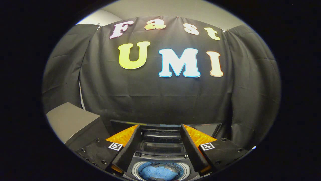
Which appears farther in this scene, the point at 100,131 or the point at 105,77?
the point at 105,77

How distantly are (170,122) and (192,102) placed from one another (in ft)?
1.007

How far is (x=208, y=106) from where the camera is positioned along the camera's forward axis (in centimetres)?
71.8

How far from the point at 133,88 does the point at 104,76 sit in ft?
1.122

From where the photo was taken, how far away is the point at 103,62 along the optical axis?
0.622 metres

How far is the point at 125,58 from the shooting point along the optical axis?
664mm

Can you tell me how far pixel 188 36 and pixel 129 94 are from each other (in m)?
0.890

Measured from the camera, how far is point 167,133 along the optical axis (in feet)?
0.721

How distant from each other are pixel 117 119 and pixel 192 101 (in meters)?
0.795

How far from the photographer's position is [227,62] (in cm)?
61.0

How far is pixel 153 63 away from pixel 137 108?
19.82 inches

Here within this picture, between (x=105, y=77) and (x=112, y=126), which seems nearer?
(x=112, y=126)

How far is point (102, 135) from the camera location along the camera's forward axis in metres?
0.209

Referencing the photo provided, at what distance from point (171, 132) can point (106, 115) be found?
816 mm

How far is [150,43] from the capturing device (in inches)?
25.24

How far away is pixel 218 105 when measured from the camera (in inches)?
27.94

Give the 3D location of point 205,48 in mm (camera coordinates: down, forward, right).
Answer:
(-516, 616, 421)

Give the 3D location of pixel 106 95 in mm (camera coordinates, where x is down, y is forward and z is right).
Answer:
(12, 691, -569)

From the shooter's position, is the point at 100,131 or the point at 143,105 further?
the point at 143,105

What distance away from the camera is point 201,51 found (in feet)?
2.059

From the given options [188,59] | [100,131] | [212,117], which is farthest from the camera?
[212,117]

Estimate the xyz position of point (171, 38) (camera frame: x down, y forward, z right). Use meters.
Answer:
(-0.628, 0.619, 0.086)

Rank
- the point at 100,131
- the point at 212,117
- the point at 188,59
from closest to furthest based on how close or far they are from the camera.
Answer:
the point at 100,131
the point at 188,59
the point at 212,117
